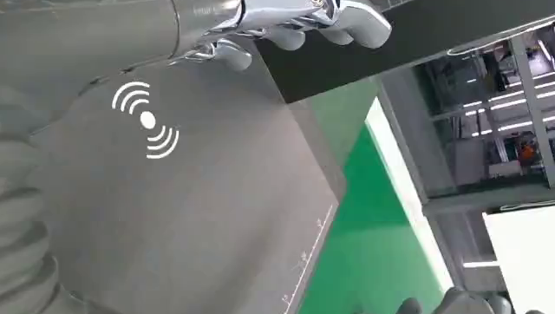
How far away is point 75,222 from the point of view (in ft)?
0.622

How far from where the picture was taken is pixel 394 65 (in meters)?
0.306

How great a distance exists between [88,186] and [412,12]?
0.252 metres

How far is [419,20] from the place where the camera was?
0.915 ft

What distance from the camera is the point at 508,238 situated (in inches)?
92.18

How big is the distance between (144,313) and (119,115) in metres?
0.112

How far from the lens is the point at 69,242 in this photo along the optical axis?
0.610 ft

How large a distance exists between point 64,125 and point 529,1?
30.4 centimetres

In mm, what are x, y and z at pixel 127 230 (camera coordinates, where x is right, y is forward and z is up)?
(-83, 212, -40)

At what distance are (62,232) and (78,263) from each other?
1.7cm

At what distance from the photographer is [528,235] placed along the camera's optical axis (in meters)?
2.277

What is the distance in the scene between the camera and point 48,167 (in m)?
0.185

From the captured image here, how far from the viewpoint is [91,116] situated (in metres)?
0.207

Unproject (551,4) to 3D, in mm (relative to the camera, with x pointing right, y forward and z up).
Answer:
(189, 240, 105)

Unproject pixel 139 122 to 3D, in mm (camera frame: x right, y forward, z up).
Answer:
(-84, 231, 21)

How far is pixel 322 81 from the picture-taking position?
1.123ft
